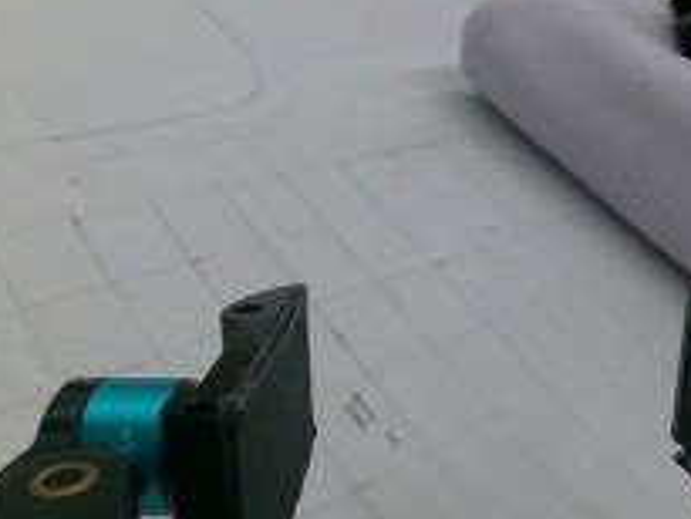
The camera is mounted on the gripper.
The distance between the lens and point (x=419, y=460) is 153 mm.
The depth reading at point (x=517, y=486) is 152 mm.
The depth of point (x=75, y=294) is 168 mm.
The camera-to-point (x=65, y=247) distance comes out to 178 mm.
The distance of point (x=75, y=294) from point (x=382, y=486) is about 80 mm.
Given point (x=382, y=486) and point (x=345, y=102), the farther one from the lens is point (x=345, y=102).
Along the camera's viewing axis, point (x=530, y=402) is 171 mm out.
